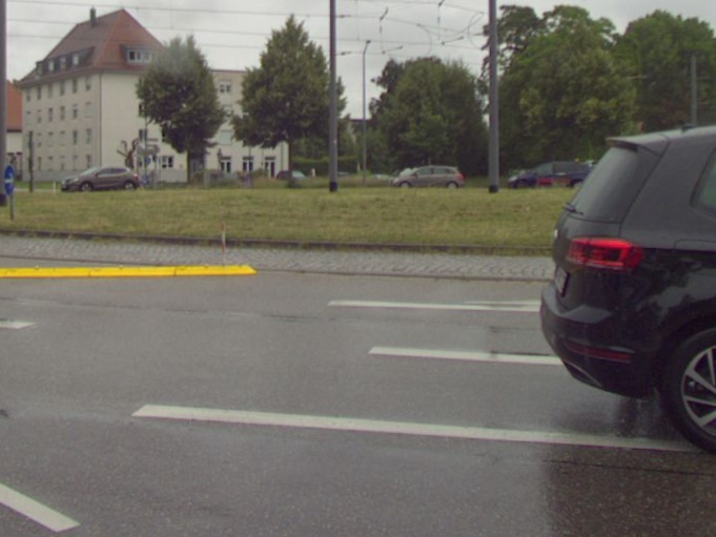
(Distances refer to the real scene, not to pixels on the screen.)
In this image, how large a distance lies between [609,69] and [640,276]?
70387 millimetres

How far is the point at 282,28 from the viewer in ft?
246

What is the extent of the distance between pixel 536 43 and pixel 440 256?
2578 inches

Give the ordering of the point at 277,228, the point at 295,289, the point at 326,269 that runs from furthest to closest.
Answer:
the point at 277,228
the point at 326,269
the point at 295,289

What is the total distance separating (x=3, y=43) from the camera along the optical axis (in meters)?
26.6

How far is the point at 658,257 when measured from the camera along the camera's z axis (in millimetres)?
5239

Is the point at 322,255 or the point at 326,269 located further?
the point at 322,255

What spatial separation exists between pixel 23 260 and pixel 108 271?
7.13 feet

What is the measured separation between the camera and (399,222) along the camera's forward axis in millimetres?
17111

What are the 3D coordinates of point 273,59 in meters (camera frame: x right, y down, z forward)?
(-5.86, -14.22, 72.53)

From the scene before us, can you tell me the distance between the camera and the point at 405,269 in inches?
486

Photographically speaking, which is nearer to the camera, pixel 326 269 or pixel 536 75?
pixel 326 269

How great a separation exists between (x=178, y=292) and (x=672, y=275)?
6.25m

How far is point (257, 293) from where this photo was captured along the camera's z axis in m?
10.5

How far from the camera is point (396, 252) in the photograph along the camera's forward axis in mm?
13693

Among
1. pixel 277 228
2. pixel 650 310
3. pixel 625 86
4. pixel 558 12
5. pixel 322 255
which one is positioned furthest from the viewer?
pixel 558 12

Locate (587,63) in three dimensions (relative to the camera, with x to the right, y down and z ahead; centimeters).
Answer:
(1510, -1337, 7204)

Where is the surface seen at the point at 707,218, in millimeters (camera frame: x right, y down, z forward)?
(1619, -245, 5263)

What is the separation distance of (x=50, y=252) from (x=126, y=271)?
2.54 metres

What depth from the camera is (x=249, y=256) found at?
12850 mm

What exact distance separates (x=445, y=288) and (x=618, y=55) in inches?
2831

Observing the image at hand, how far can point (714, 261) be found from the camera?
5125 mm

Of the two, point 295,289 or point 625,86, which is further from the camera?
point 625,86
